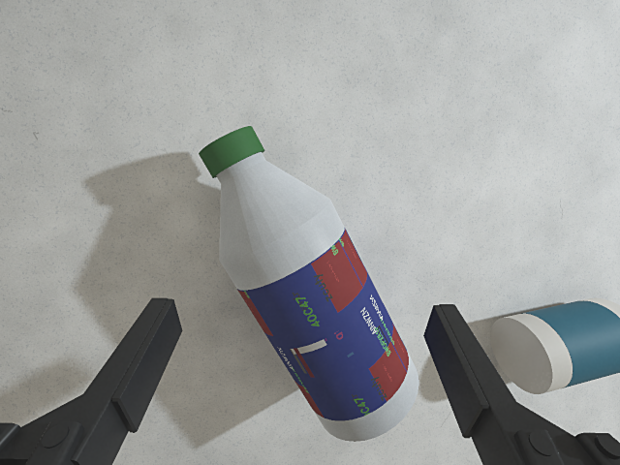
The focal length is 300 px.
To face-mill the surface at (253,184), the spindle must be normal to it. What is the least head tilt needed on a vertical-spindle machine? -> 32 deg
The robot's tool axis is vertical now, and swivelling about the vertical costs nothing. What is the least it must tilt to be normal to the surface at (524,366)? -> 90 deg
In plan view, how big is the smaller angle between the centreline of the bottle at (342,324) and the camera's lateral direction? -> 62 deg
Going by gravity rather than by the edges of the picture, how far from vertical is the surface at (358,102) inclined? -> 90 deg
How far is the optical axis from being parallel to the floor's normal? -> 14 deg
